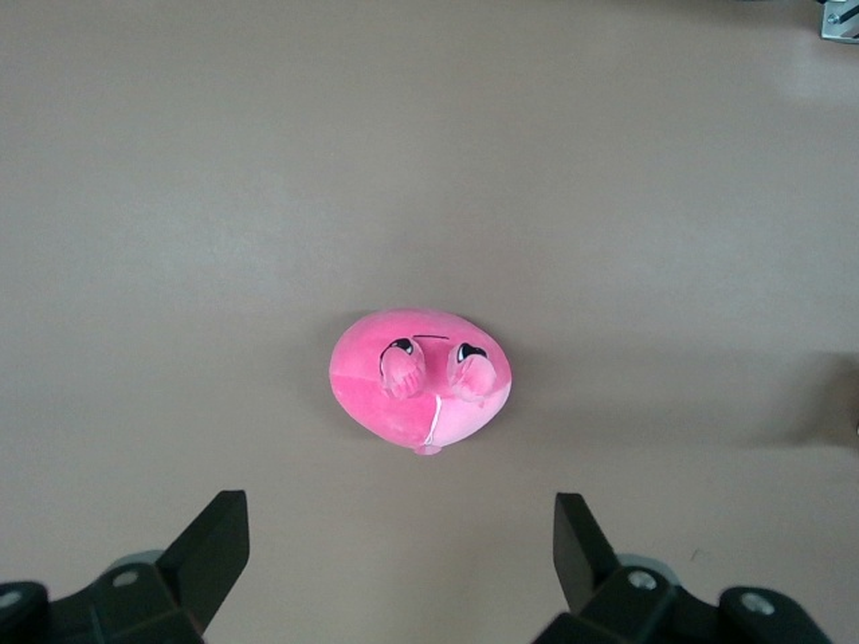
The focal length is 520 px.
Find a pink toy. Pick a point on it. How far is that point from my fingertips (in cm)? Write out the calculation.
Where the fingertips would meet: pixel (401, 524), depth: about 16.4 cm
Pink toy: pixel (419, 374), depth: about 45.4 cm
Ahead = object depth - fingertip depth = 45.4 - 16.4 = 29.0 cm
Right of the fingertips: about -0.2 cm
Down from the fingertips: about -2.1 cm
Straight-line distance = sqrt(ahead^2 + right^2 + down^2) = sqrt(29.0^2 + (-0.2)^2 + (-2.1)^2) = 29.1 cm
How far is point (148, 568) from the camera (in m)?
0.108
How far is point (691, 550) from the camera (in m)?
0.658
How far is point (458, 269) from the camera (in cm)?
62.0
